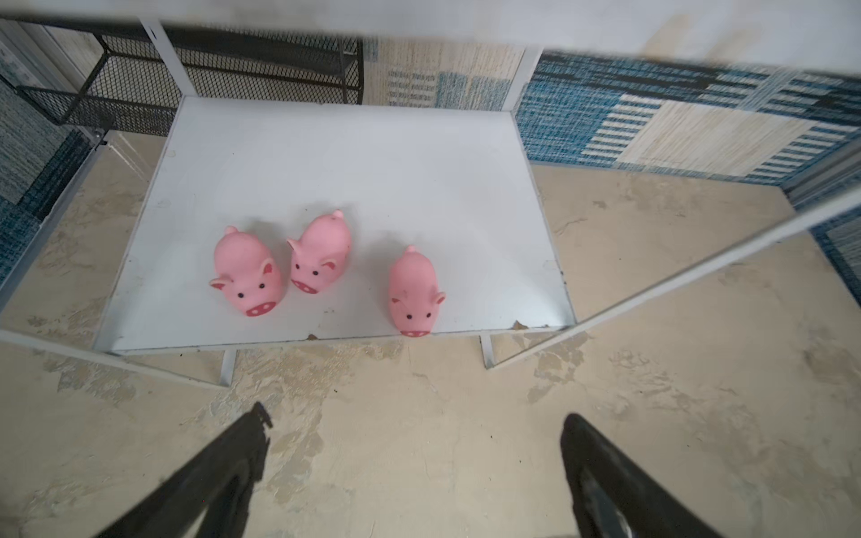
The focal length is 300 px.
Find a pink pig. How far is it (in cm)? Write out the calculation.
Pixel: (417, 297)
Endpoints: (389, 302), (437, 281)
Apparent size = √((437 - 389)² + (302 - 281)²) = 52 px
Actual size ≈ 3.0 cm
Distance from the camera = focal length · actual size / apparent size = 300 · 3.0 / 52 = 17.3 cm
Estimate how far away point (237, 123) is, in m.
0.246
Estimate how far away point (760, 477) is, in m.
0.327
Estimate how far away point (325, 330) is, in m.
0.183
